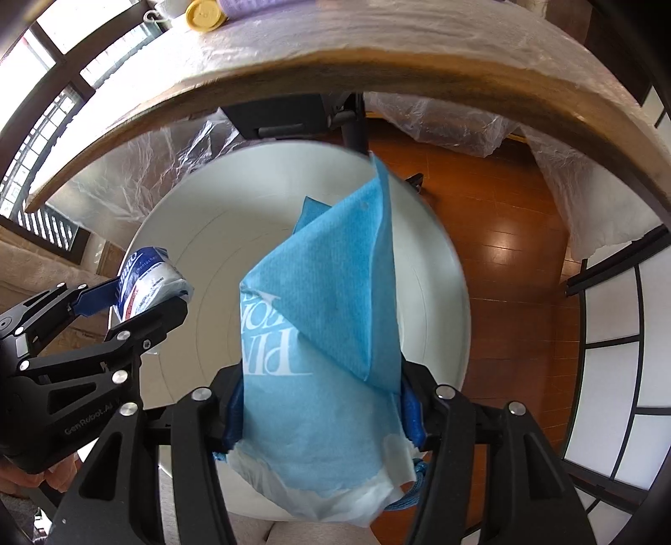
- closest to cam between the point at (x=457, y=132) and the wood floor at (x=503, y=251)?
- The nearer one is the point at (x=457, y=132).
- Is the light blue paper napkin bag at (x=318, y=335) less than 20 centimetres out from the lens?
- Yes.
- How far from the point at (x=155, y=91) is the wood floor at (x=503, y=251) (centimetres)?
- Close to 109.1 centimetres.
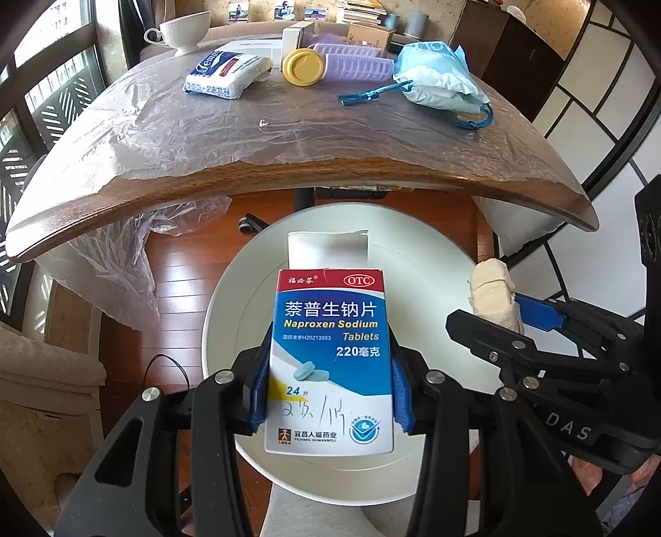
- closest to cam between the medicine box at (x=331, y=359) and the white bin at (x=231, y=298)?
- The nearer one is the medicine box.
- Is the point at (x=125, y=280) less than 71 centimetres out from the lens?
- Yes.
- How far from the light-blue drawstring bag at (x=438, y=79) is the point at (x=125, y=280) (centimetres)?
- Close to 50.9 centimetres.
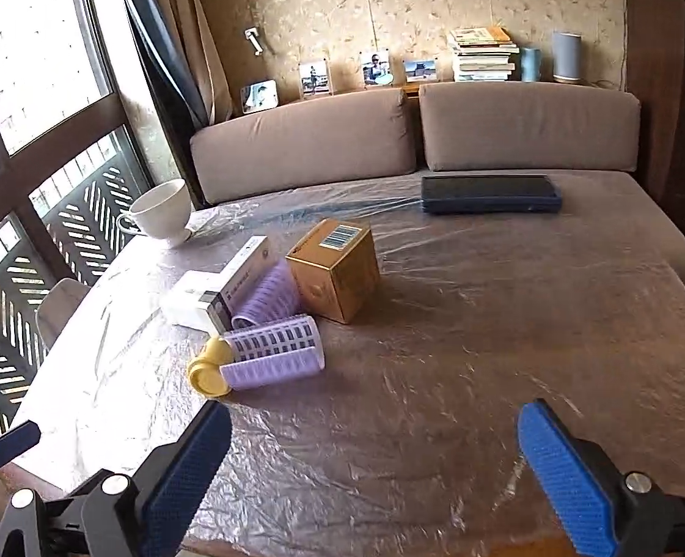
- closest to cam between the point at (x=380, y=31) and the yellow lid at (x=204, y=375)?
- The nearer one is the yellow lid at (x=204, y=375).
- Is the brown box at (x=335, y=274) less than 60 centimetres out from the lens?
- Yes.
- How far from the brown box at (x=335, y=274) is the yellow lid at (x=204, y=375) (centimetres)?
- Close to 12.1 centimetres.
